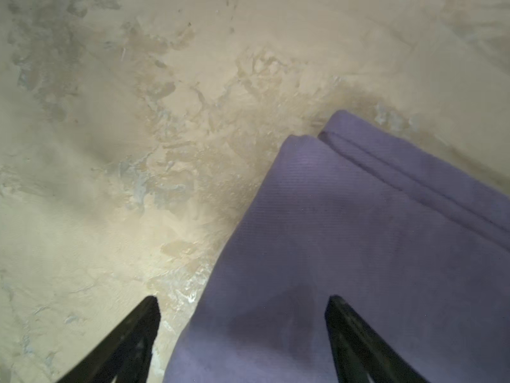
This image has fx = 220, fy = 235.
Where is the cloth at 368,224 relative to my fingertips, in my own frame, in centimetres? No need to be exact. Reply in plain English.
Relative to the jaws and in their own frame, the cloth at 368,224 is 7 centimetres right, 2 centimetres up and 4 centimetres forward.
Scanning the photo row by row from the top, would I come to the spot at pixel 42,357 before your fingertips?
No.
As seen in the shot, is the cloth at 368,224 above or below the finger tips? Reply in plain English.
The cloth at 368,224 appears above the finger tips in the shot.
